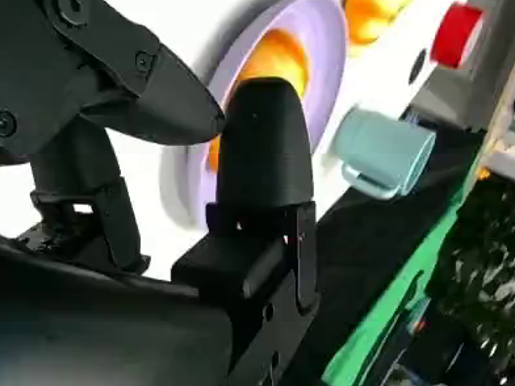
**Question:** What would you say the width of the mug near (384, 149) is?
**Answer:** 116 mm.

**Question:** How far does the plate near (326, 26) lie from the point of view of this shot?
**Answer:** 397 mm.

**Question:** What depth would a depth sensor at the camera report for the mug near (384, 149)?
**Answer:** 567 mm.

